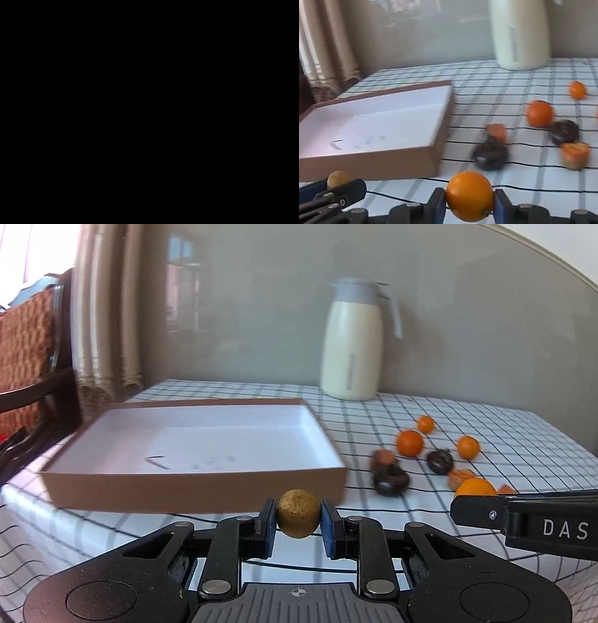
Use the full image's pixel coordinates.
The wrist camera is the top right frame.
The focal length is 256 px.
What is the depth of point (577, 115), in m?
0.369
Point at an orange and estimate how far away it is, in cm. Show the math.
Position in the image: (470, 195)
Opposite edges: (465, 170), (474, 222)
Span in pixels = sqrt((474 - 465)^2 + (222 - 170)^2) = 53 px
Actual span: about 3.0 cm
Distance from the camera = focal length * actual span / span in pixels = 256 * 3.0 / 53 = 14.5 cm
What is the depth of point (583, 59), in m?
0.581
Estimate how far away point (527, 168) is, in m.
0.291
